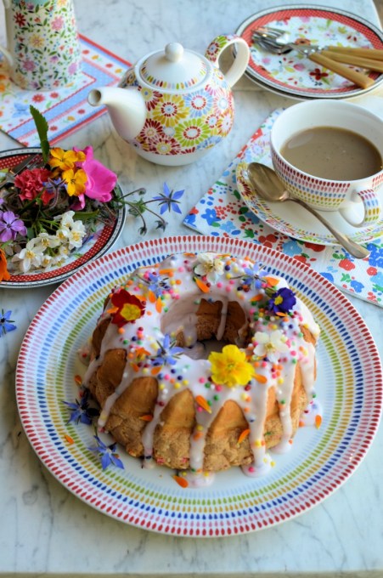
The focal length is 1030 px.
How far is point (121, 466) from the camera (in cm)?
93.5
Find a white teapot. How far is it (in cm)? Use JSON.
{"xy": [176, 101], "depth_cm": 112.9}
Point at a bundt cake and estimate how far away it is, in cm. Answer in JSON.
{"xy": [203, 365], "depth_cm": 92.3}
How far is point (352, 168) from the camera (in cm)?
113.8
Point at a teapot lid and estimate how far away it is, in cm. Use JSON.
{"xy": [173, 68], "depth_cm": 113.6}
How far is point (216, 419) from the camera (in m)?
0.914
